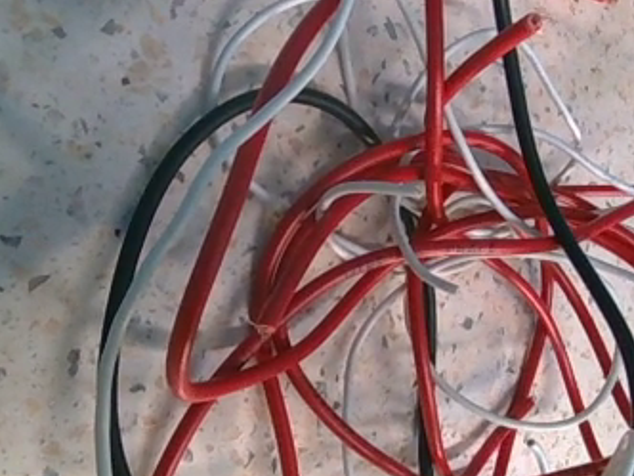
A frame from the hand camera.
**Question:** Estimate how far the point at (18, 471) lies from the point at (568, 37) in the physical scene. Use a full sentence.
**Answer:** The point at (568, 37) and the point at (18, 471) sit about 0.181 metres from each other.

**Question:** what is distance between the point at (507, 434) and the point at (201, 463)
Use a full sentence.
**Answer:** Measured point to point, the point at (507, 434) and the point at (201, 463) are 0.094 metres apart.

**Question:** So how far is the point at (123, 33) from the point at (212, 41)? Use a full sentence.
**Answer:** The distance separating the point at (123, 33) and the point at (212, 41) is roughly 0.018 metres.

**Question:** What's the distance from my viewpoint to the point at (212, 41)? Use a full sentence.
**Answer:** Relative to the camera, the point at (212, 41) sits at a depth of 0.132 metres.

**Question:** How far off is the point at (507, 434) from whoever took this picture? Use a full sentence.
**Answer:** From where the picture was taken, the point at (507, 434) is about 0.195 metres away.

